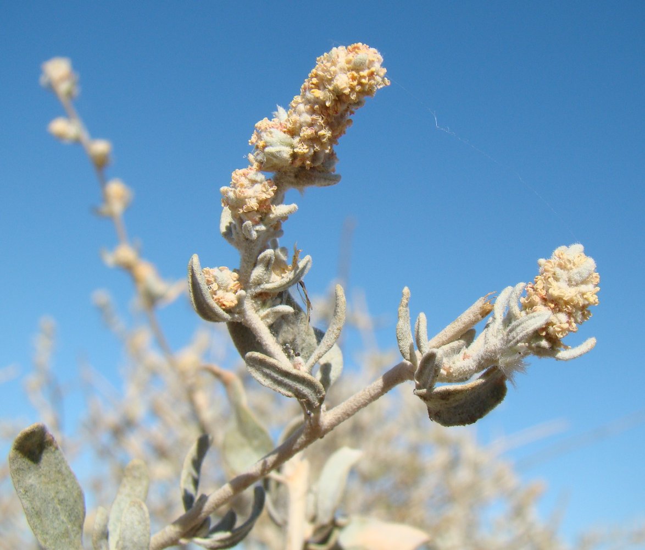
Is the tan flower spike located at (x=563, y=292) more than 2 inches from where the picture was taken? Yes.
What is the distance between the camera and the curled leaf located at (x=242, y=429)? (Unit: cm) 15.0 centimetres.
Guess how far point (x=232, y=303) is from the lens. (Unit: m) 0.107 metres.
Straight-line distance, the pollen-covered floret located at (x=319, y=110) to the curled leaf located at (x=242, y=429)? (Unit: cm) 6.2 centimetres.
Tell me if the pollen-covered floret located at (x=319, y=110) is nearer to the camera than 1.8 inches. No.
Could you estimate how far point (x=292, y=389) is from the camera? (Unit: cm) 10.6 centimetres.
